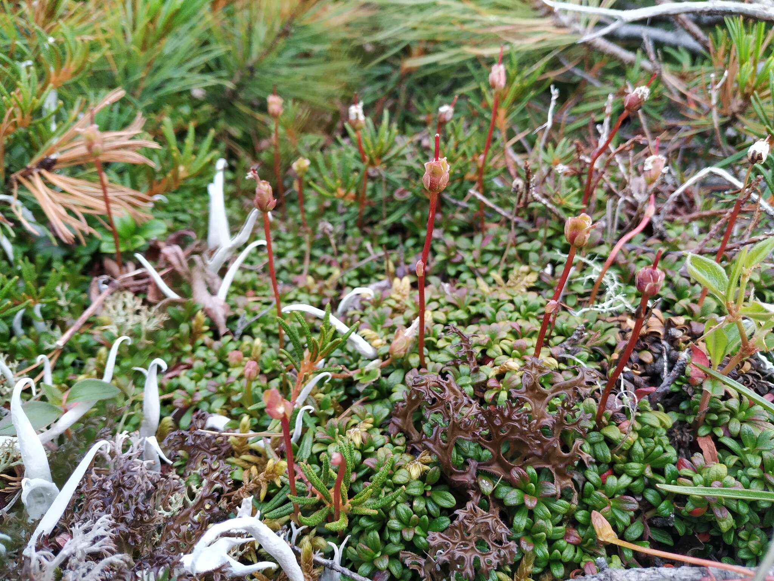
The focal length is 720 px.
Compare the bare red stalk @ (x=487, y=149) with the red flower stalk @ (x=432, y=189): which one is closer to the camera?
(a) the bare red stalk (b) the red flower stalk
b
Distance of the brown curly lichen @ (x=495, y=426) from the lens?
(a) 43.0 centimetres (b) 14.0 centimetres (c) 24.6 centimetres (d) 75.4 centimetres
b
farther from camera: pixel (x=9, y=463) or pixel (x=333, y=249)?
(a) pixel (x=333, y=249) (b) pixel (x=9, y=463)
a
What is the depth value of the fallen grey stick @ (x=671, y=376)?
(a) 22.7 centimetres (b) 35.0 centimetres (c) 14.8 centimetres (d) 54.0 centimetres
c
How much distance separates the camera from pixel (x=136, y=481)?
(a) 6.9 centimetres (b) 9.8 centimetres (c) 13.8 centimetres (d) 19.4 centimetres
c
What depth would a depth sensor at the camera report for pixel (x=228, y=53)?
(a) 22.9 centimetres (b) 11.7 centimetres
a
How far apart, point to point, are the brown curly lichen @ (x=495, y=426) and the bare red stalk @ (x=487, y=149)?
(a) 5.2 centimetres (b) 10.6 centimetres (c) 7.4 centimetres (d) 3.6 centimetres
c
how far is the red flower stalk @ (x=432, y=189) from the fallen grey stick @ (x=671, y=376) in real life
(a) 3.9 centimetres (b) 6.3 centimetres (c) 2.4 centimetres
b
